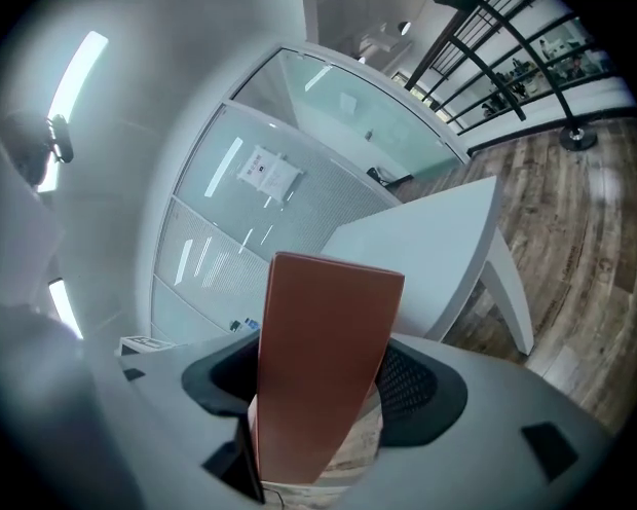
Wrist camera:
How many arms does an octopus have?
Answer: An octopus has eight arms.
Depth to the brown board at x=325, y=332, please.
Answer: 0.06m
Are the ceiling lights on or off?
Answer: They are on
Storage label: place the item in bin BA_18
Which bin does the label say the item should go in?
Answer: Bin BA_18
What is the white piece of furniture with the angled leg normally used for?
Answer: Putting or working on things
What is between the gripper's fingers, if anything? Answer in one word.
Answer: Block
